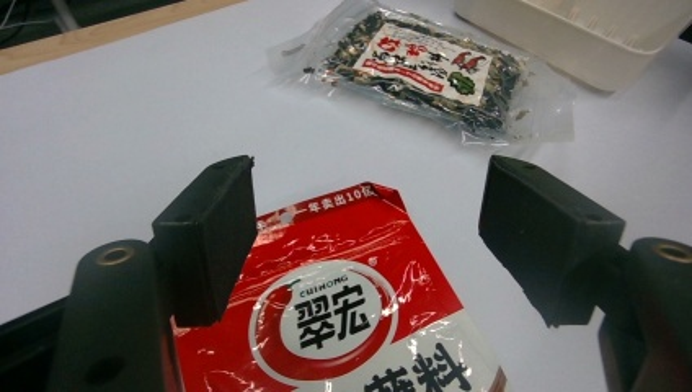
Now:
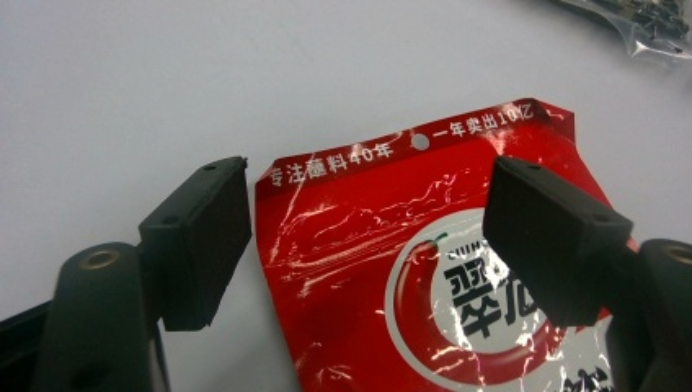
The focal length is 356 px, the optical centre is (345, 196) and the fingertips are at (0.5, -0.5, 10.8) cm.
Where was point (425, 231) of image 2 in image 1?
[283, 278]
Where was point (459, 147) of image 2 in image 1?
[315, 220]
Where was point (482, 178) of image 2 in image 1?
[331, 240]
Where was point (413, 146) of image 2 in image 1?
[280, 221]
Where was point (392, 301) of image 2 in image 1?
[254, 326]
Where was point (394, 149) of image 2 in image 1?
[266, 224]
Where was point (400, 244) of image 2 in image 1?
[264, 288]
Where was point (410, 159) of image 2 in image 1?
[277, 230]
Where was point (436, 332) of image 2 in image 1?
[282, 345]
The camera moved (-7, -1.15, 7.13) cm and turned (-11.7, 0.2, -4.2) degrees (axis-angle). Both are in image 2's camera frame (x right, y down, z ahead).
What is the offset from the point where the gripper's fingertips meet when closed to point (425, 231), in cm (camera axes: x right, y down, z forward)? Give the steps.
In image 1: (283, 278)
Lens distortion: small
Without the rotation = (283, 278) rotated by (11.7, -0.2, 4.2) degrees = (280, 199)
Disparity in x = 280 − 425 = -145 px
Pixels from centre = 280 − 345 = -65 px
Depth = (focal length × move right − pixels from centre × move ahead) / disparity = (356 × (-7) − (-65) × 7.13) / (-145) = (-2492 − (-463.45)) / (-145) = -2028.55 / (-145) = 14.0 cm
Right of the camera = (x − centre x) × depth / focal length = (425 − 345) × 14.0 / 356 = 3.1 cm
Down from the camera = (y − centre y) × depth / focal length = (231 − 196) × 14.0 / 356 = 1.4 cm
Offset = (right, down, depth) − fingertips = (3.1, 1.4, 14.0) − (0.5, -0.5, 10.8) = (2.6, 1.9, 3.2) cm
If I closed now, would that point be between the fingertips? no
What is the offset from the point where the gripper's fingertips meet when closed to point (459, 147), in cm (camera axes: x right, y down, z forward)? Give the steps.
In image 1: (315, 220)
Lens distortion: small
Without the rotation = (315, 220) rotated by (11.7, -0.2, 4.2) degrees = (315, 145)
Disparity in x = 315 − 459 = -144 px
Pixels from centre = 315 − 345 = -30 px
Depth = (focal length × move right − pixels from centre × move ahead) / disparity = (356 × (-7) − (-30) × 7.13) / (-144) = (-2492 − (-213.9)) / (-144) = -2278.1 / (-144) = 15.8 cm
Right of the camera = (x − centre x) × depth / focal length = (459 − 345) × 15.8 / 356 = 5.1 cm
Down from the camera = (y − centre y) × depth / focal length = (147 − 196) × 15.8 / 356 = -2.2 cm
Offset = (right, down, depth) − fingertips = (5.1, -2.2, 15.8) − (0.5, -0.5, 10.8) = (4.6, -1.7, 5.0) cm
If I closed now, would that point be between the fingertips? no
